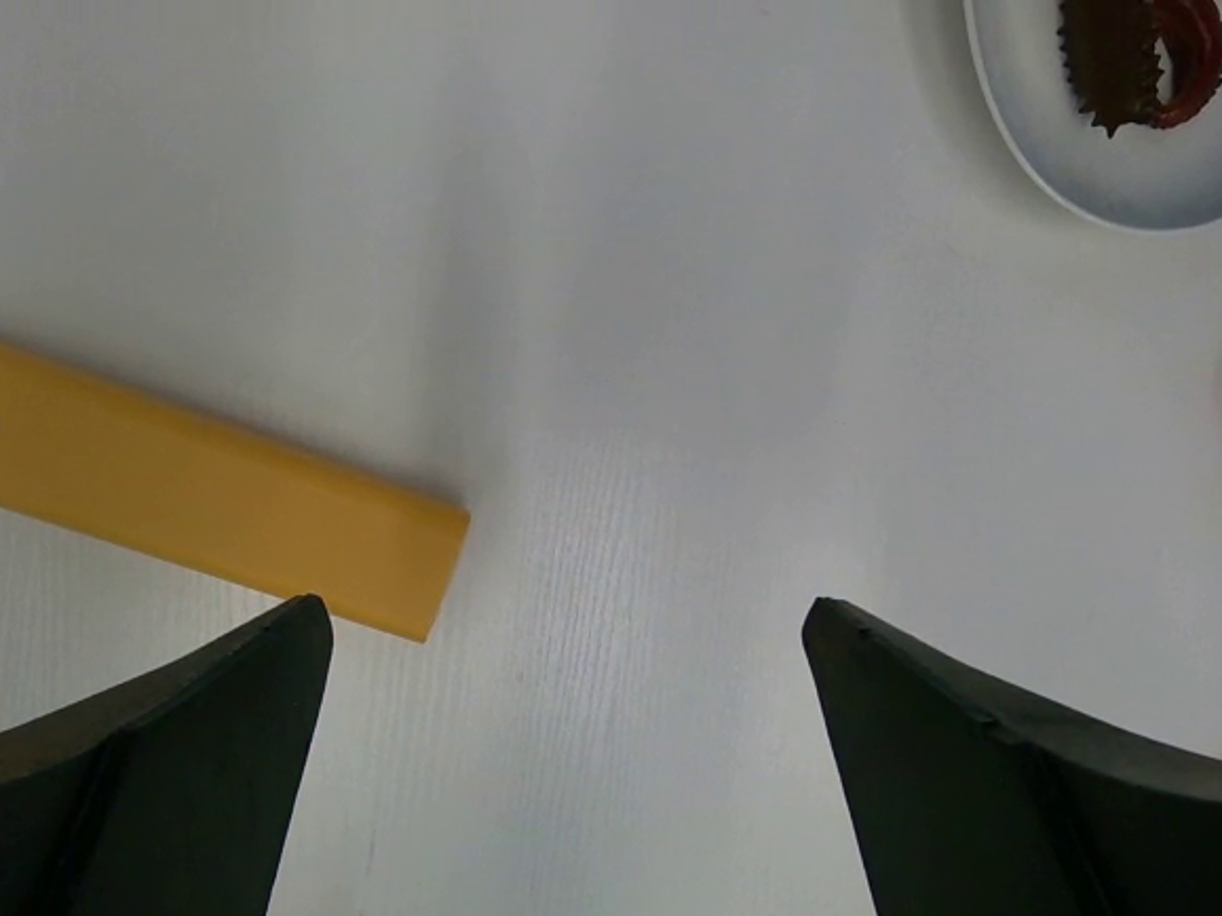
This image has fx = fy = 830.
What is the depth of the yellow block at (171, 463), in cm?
28.6
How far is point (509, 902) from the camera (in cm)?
33.9
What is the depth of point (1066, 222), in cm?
35.2
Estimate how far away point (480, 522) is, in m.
0.320
